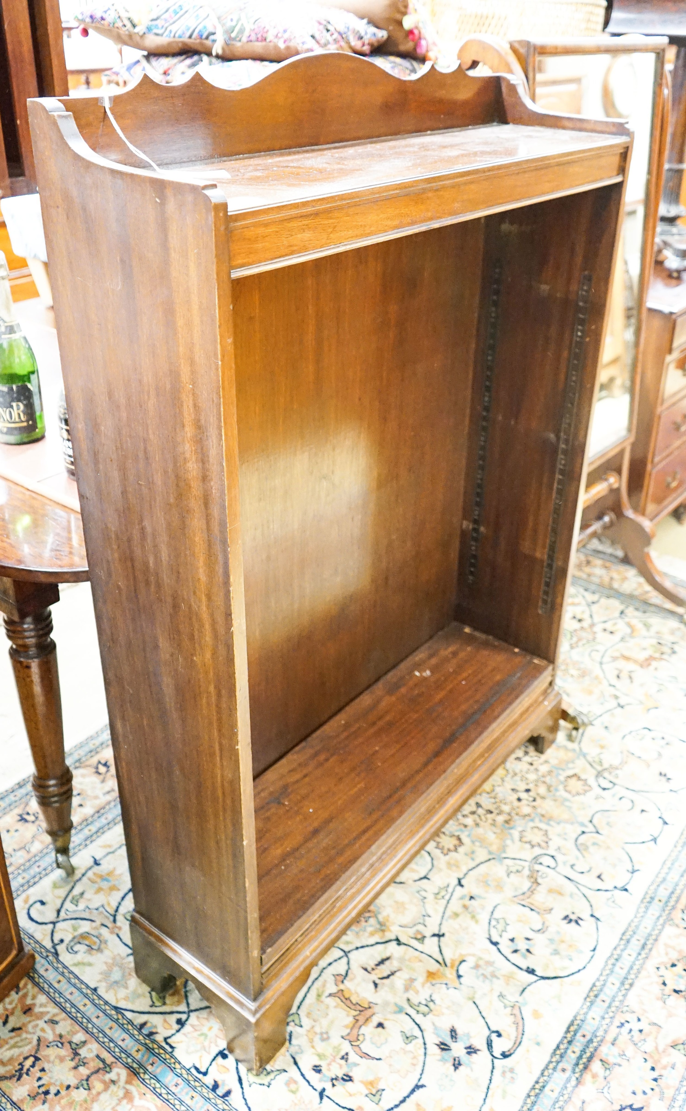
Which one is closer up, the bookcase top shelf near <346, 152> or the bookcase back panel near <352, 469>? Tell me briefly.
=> The bookcase top shelf, by the look of it.
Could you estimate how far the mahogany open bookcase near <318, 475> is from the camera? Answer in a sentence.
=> It's about 2.09 meters away.
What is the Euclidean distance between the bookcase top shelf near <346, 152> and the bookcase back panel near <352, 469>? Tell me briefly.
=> 0.54 meters or so.
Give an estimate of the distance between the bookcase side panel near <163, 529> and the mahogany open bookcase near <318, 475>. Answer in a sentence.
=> That's roughly 0.49 meters.
